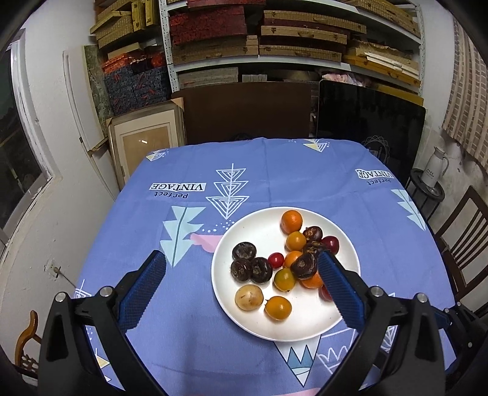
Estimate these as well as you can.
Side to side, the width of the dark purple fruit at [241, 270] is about 3 cm.
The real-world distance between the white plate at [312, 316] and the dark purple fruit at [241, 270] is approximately 14 cm.
